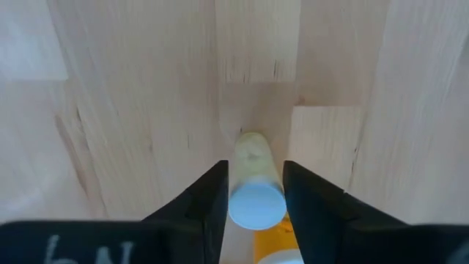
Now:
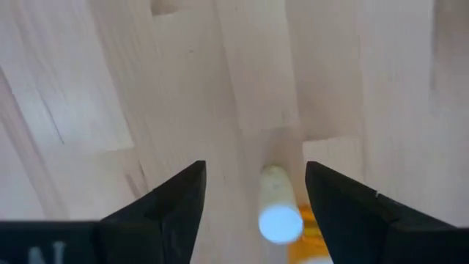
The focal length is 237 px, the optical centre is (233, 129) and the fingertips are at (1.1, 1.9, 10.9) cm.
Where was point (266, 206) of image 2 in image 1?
[238, 181]
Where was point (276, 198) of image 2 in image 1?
[253, 173]
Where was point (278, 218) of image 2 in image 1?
[252, 196]
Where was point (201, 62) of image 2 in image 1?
out of view
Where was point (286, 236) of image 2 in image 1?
[262, 222]
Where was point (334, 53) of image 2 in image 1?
out of view
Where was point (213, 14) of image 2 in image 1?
out of view
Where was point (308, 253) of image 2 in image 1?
[282, 244]
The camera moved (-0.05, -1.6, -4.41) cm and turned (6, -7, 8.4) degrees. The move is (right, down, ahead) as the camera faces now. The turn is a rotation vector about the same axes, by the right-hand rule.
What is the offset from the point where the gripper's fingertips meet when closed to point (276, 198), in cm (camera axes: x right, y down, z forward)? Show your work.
Same point in image 1: (253, 173)
Lens distortion: small
Without the rotation = (253, 173) rotated by (-6, 7, -8.4) degrees = (292, 195)
Disparity in x = 292 - 276 = 16 px
Pixels from centre = 292 - 233 = 59 px
Depth = (focal length * move right - pixels from centre * move ahead) / disparity = (237 * (-0.05) - 59 * (-4.41)) / 16 = (-11.85 - (-260.19)) / 16 = 248.34 / 16 = 15.5 cm
Right of the camera = (x - centre x) * depth / focal length = (276 - 233) * 15.5 / 237 = 2.8 cm
Down from the camera = (y - centre y) * depth / focal length = (198 - 129) * 15.5 / 237 = 4.5 cm
Offset = (right, down, depth) - fingertips = (2.8, 4.5, 15.5) - (1.1, 1.9, 10.9) = (1.7, 2.6, 4.6) cm
Between the fingers? no
